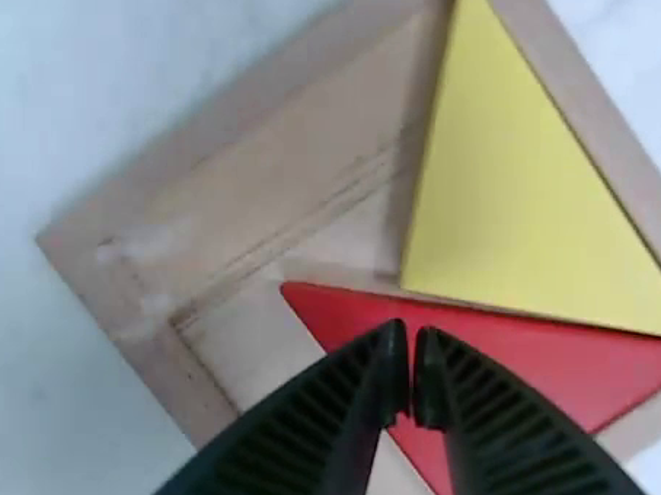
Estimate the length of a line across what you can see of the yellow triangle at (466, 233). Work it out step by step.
True size ≈ 5.5 cm
Opposite edges: (401, 277), (587, 155)
Apparent size = √((587 - 401)² + (277 - 155)²) = 222 px
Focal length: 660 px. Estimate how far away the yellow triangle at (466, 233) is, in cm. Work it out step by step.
Depth = focal length × true size / apparent size = 660 × 5.5 / 222 = 16.4 cm
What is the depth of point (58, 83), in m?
0.165
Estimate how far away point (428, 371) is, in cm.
11.9
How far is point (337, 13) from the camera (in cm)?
16.3
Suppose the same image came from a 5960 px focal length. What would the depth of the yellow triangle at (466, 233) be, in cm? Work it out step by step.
Depth = focal length × true size / apparent size = 5960 × 5.5 / 222 = 147.7 cm
